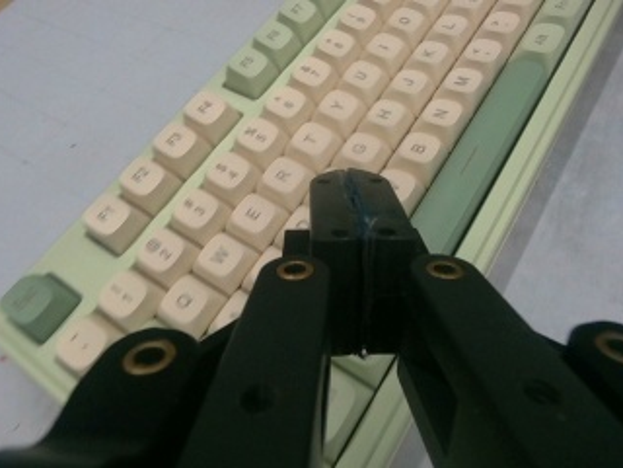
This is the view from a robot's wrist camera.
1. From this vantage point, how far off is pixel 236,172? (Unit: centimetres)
15.8
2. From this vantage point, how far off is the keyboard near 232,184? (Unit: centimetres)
15.6
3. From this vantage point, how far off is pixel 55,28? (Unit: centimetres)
29.8
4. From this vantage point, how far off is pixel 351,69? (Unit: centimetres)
17.6
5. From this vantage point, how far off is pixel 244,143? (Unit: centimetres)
16.2
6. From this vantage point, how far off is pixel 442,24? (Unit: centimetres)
18.2
